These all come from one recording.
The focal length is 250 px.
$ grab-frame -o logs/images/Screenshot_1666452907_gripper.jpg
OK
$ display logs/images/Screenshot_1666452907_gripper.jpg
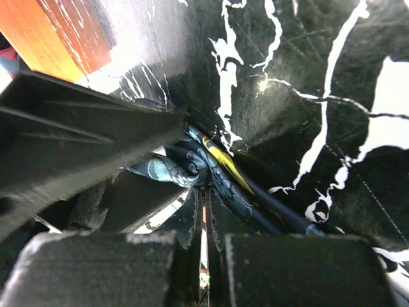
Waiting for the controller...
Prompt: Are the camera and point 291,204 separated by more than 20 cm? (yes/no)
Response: no

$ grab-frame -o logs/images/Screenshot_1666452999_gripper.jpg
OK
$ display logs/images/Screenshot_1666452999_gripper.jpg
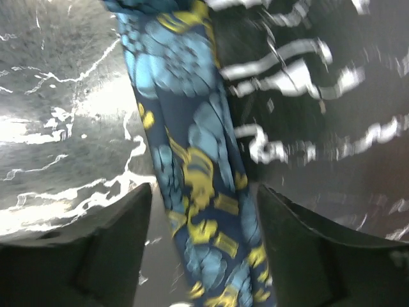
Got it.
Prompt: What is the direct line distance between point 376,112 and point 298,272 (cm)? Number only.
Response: 11

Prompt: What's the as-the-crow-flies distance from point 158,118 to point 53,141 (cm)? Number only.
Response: 7

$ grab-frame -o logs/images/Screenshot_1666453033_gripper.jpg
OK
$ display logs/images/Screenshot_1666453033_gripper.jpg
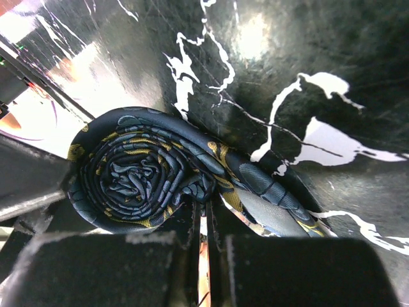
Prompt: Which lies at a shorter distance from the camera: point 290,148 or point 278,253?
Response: point 278,253

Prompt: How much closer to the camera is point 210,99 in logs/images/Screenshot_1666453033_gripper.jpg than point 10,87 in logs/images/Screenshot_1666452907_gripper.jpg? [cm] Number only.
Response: 3

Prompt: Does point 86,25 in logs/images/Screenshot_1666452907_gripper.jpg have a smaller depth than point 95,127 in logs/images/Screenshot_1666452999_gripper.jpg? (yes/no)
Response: no

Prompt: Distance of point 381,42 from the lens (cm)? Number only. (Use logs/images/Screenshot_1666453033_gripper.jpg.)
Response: 3

